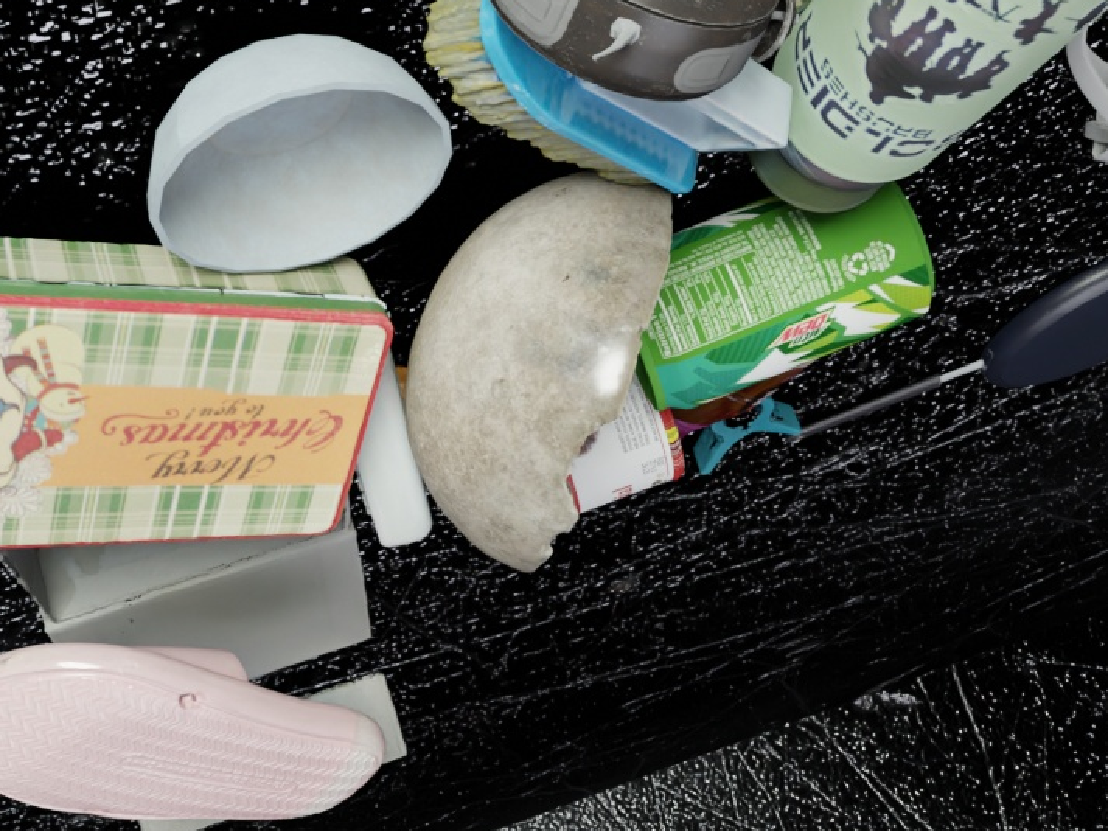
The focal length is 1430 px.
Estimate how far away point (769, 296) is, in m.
0.66
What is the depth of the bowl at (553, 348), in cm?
60.1
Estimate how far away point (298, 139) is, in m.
0.47
